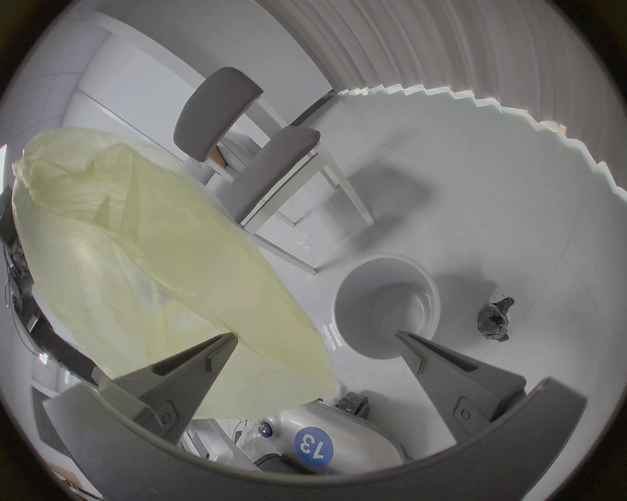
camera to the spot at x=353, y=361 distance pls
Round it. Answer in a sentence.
The spot at x=353, y=361 sits about 50 centimetres away.
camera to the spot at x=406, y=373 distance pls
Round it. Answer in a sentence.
The spot at x=406, y=373 sits about 39 centimetres away.
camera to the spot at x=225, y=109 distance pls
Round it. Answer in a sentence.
The spot at x=225, y=109 sits about 48 centimetres away.
